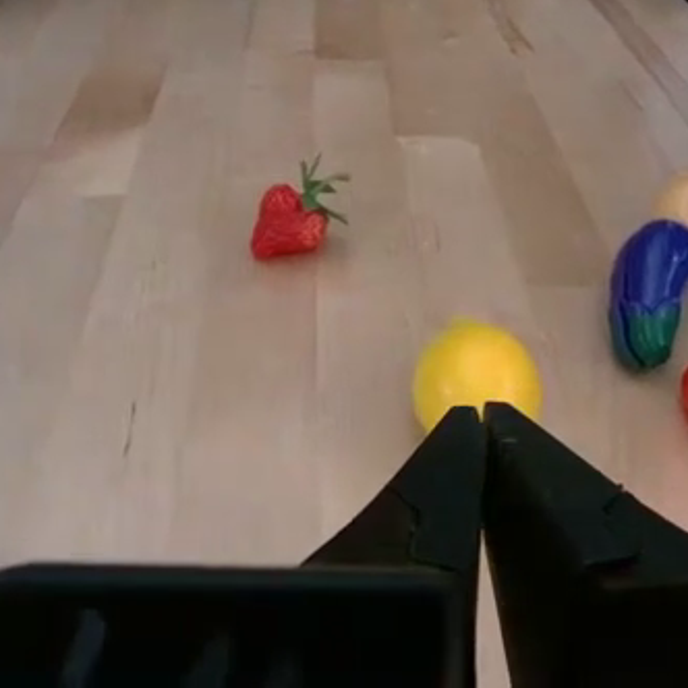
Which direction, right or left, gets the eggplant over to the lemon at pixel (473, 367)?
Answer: left
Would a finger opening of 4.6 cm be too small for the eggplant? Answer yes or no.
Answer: no
